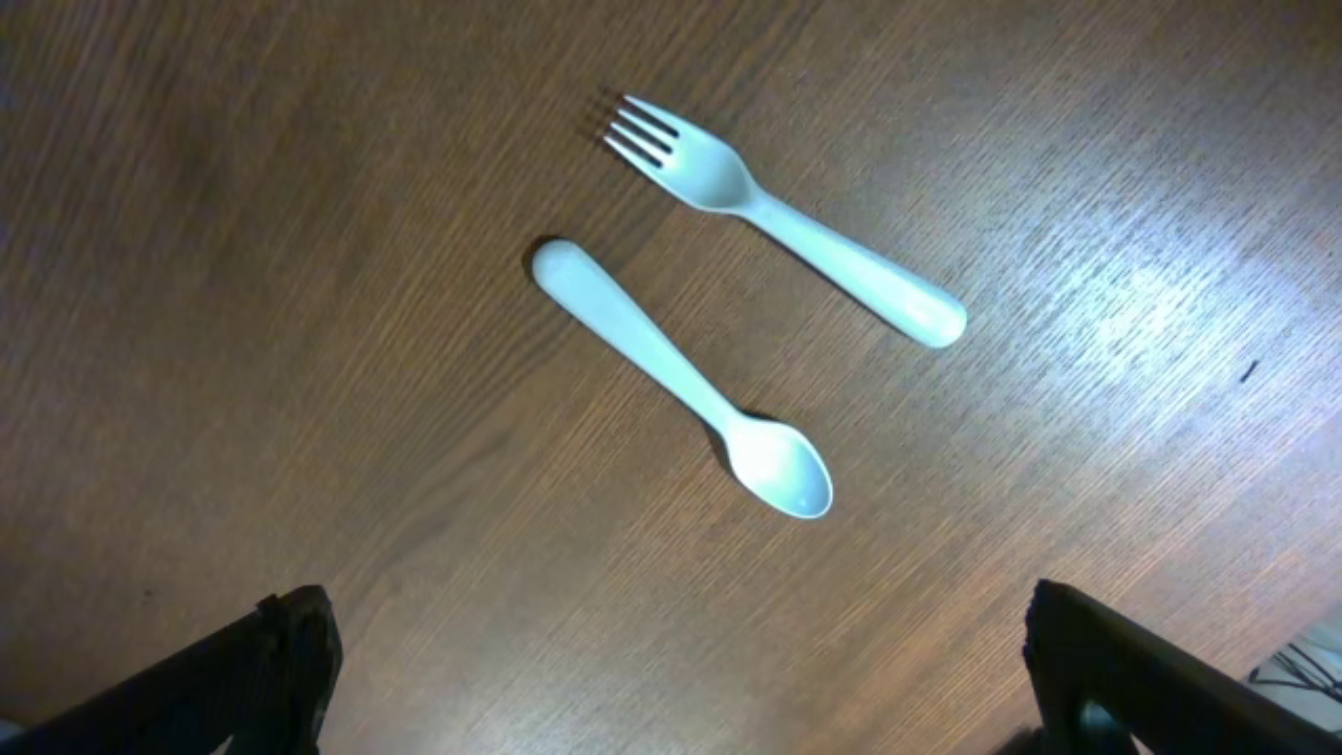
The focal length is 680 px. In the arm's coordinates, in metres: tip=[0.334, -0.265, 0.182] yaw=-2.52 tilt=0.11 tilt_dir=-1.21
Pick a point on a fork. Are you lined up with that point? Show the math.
Fork: pixel (693, 164)
Going straight down, the gripper lands at: (654, 310)
Gap right in the picture ≈ 0.014 m
Gap up in the picture ≈ 0.056 m
Picture right, in the arm's axes = (cos(yaw), sin(yaw)) = (cos(-2.52), sin(-2.52)) = (-0.813, -0.582)
Picture up, in the arm's axes = (-sin(yaw), cos(yaw)) = (0.582, -0.813)
Move = gap right × picture right + gap up × picture up = 0.014 × (-0.813, -0.582) + 0.056 × (0.582, -0.813) = (0.021, -0.054) m
Goal = tip + move = (0.334, -0.265) + (0.021, -0.054) = (0.355, -0.319) m
Distance to move = √(0.021² + (-0.054)²) = 0.058 m
Lined up (within 0.02 m)? 0.058 ≥ 0.02, so no
